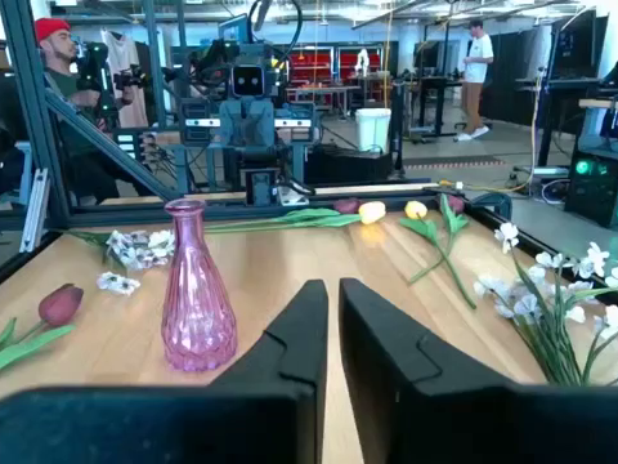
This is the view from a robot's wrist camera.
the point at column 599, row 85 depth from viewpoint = 347 centimetres
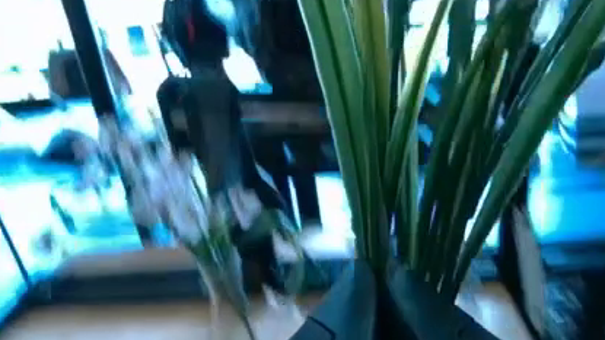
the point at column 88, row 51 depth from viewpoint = 102 centimetres
